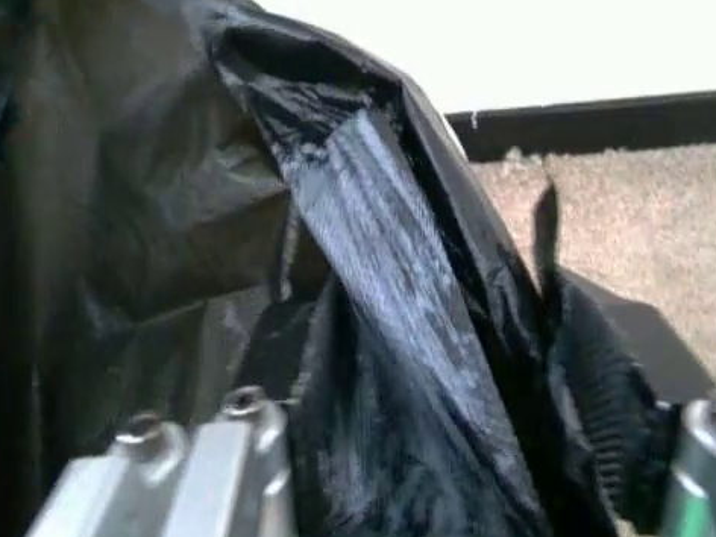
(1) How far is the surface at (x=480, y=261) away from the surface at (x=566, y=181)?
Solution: approximately 484 millimeters
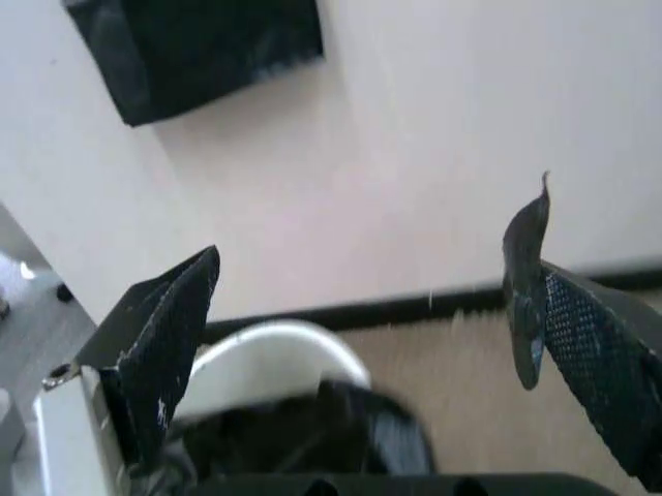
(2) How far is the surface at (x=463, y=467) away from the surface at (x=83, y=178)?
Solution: approximately 723 millimeters
